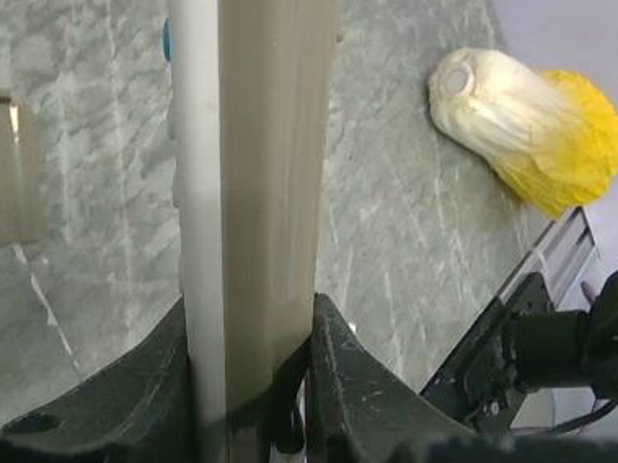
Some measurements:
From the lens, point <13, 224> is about 9.9 in away.
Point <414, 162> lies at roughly 19.8 in from the camera.
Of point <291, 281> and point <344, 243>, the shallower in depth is point <291, 281>.
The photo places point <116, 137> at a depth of 11.7 in.
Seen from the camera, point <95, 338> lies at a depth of 10.7 in.
